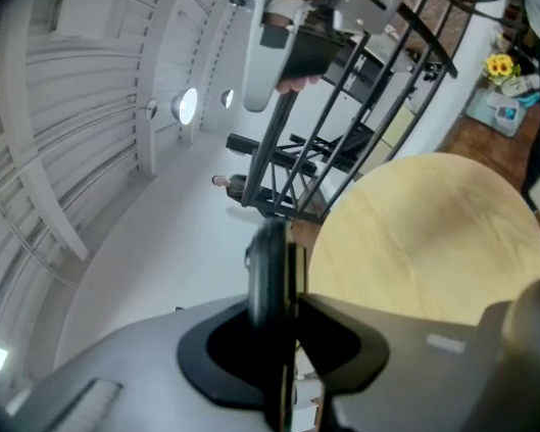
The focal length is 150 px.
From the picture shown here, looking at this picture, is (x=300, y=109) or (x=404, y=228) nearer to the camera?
(x=404, y=228)

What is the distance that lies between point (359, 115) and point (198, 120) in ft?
16.575

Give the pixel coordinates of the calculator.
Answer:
[271,269]

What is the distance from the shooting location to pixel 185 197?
2.359 metres

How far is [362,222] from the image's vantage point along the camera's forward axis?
352mm

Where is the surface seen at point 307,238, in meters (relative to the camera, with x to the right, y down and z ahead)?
(0.482, 0.287, 1.906)

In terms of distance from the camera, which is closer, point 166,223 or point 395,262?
point 395,262

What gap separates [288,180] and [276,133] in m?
0.280

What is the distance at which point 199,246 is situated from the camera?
75.22 inches

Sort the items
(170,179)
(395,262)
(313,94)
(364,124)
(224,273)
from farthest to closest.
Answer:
(364,124) → (313,94) → (170,179) → (224,273) → (395,262)

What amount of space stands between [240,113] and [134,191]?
3.965 meters

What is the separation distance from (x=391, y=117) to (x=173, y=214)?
2.561 metres

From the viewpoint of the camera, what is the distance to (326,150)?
124.81 inches

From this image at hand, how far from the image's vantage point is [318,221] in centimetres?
106.9

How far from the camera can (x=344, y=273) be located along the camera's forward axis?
366mm

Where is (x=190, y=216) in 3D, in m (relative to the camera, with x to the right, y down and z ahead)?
(-1.196, -0.006, 2.173)

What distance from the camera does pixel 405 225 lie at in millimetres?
239

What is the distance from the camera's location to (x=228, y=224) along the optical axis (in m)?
2.353
